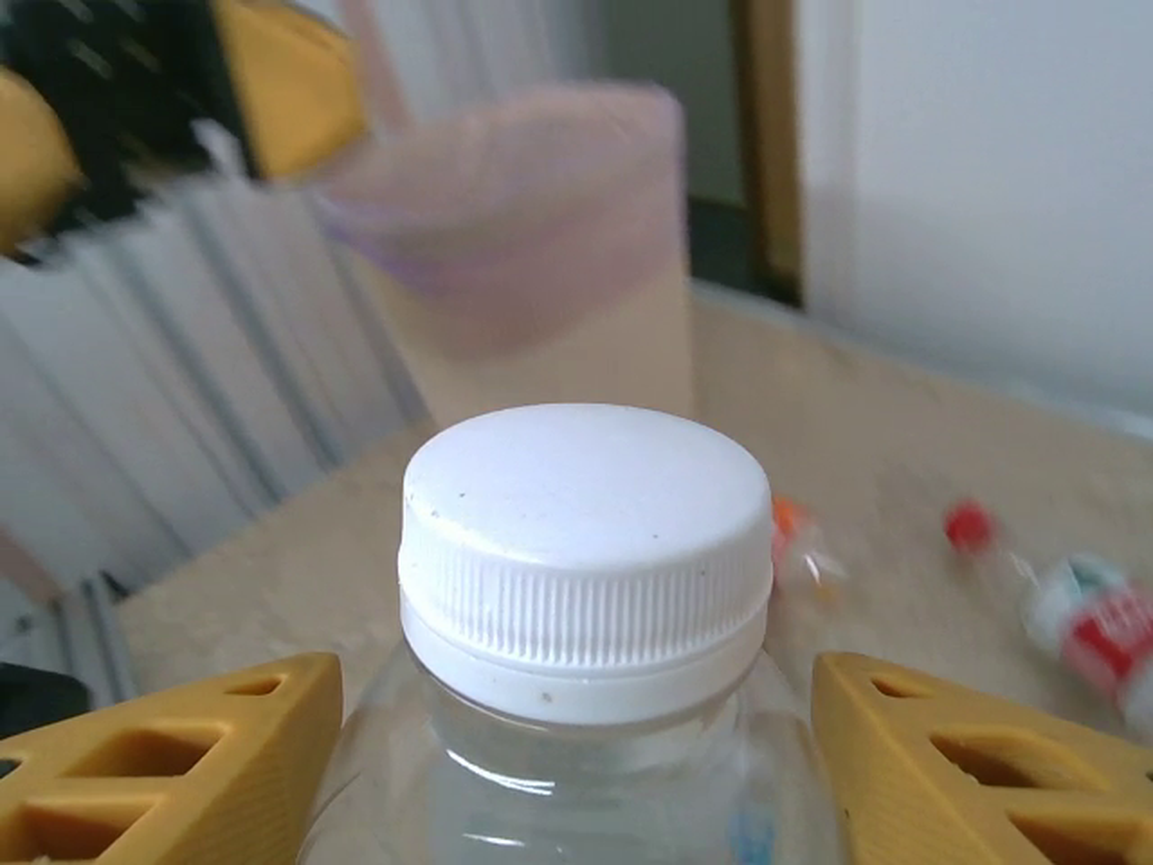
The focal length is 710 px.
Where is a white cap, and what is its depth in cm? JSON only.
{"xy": [586, 566], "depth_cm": 6.0}
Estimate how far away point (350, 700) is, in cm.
53.1
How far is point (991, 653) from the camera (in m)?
0.449
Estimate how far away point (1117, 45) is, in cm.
51.8
